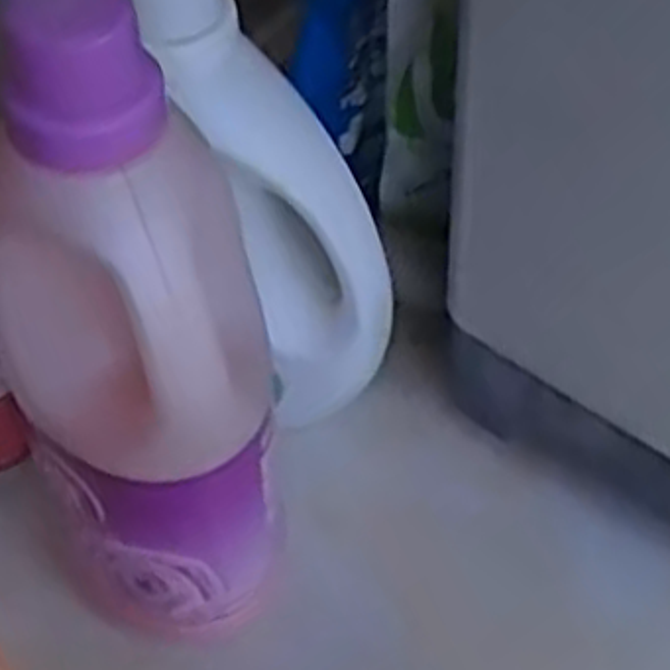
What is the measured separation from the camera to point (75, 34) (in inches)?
16.33

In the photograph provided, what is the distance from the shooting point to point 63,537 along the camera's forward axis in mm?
633

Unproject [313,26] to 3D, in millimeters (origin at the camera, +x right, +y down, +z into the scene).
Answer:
(-11, -167, 682)

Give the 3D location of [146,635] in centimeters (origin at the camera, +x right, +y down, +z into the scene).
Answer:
(-9.0, 14.3, 61.4)

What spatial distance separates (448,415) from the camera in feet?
2.352

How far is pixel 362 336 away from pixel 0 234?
0.233 meters

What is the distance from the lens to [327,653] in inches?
24.21

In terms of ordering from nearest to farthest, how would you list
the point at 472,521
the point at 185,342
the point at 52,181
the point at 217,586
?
the point at 52,181 → the point at 185,342 → the point at 217,586 → the point at 472,521

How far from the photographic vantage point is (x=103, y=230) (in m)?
0.463

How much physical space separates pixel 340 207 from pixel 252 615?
0.201m

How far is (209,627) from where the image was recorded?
0.611m

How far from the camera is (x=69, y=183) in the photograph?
0.448 m

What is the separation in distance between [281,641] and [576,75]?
295mm

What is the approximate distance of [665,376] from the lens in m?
0.646

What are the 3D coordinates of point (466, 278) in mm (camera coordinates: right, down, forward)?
(64, -28, 623)

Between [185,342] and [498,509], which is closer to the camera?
[185,342]

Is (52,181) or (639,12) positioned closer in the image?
(52,181)

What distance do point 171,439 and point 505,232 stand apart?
0.195 m

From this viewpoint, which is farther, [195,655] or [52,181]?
[195,655]

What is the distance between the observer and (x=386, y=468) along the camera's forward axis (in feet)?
2.254

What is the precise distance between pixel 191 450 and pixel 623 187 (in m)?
0.238

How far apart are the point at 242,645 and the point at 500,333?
0.648 feet

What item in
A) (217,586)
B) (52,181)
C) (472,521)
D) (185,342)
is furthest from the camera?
(472,521)
